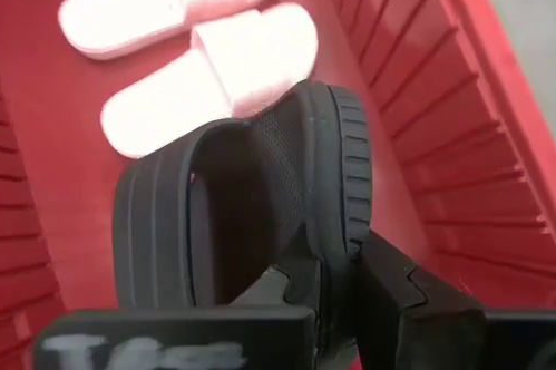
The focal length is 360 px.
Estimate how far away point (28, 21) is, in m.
0.415
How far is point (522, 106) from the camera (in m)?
0.208
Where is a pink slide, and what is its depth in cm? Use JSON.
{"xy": [249, 58], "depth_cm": 37.6}
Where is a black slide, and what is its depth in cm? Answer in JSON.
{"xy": [244, 202], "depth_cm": 14.1}
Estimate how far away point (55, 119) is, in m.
0.402
